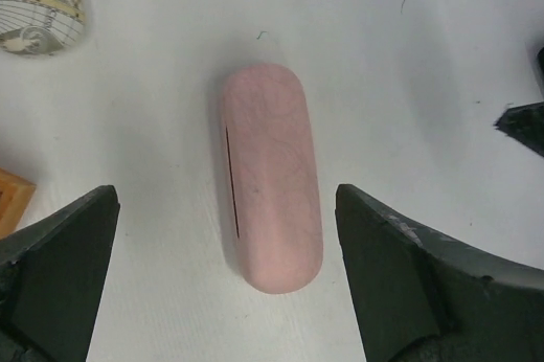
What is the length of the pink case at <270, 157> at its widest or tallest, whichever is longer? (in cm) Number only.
15.4

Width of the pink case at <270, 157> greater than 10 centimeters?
No.

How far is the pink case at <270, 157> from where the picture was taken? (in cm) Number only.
26.7

